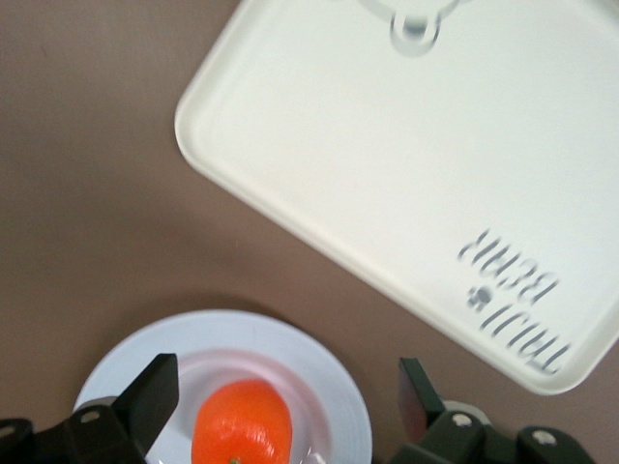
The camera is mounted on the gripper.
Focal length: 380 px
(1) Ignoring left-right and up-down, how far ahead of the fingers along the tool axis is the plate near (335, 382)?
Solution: 11.1 centimetres.
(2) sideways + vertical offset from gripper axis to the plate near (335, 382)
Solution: 2.7 centimetres to the right; 5.7 centimetres down.
